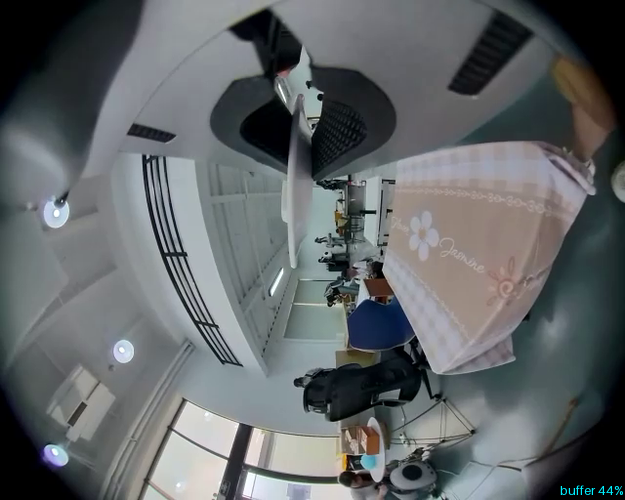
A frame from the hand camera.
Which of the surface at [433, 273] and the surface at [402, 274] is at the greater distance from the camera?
the surface at [402, 274]
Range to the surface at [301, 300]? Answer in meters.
5.32 metres
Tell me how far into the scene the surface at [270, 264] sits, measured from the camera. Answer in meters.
3.90 metres
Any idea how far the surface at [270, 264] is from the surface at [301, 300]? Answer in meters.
2.17 metres
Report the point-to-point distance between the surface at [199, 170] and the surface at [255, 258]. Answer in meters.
2.16 metres
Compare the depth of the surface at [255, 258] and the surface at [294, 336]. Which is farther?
the surface at [294, 336]
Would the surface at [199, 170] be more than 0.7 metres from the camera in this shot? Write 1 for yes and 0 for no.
1
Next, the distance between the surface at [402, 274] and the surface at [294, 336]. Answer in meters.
4.12 metres
